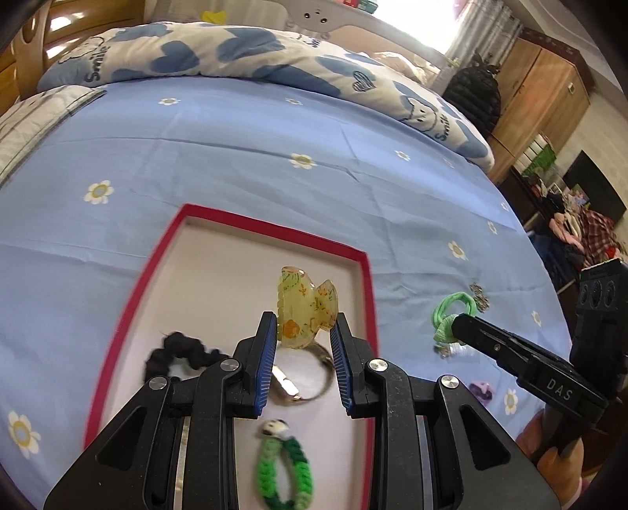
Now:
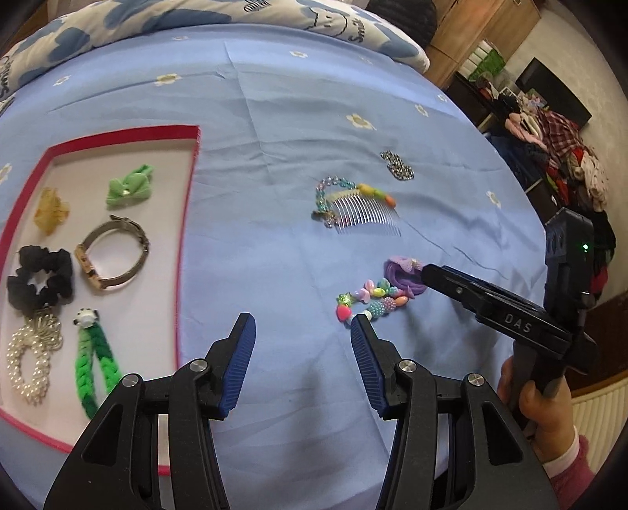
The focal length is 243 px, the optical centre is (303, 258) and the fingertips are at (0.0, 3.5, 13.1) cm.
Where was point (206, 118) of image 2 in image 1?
[355, 233]
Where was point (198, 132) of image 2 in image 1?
[365, 260]
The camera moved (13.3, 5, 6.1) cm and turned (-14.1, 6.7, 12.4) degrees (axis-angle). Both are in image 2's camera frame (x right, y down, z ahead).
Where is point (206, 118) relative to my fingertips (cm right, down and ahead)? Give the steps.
Same point in image 1: (355, 233)
Lens distortion: too large to triangulate
Estimated depth ≈ 24.4 cm
Right of the camera ≈ -11.8 cm
Down from the camera ≈ -17.1 cm
From the fingertips = (right, down, depth) − fingertips = (-11.8, -17.1, 24.4) − (0.0, 3.5, 13.1) = (-11.8, -20.6, 11.3) cm
Between the fingers? no
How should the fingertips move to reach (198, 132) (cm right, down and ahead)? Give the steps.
Same point in image 1: (365, 260)
Lens distortion: too large to triangulate
Estimated depth ≈ 20.3 cm
Right of the camera ≈ -10.5 cm
Down from the camera ≈ -12.7 cm
From the fingertips = (right, down, depth) − fingertips = (-10.5, -12.7, 20.3) − (0.0, 3.5, 13.1) = (-10.5, -16.2, 7.2) cm
Between the fingers? no
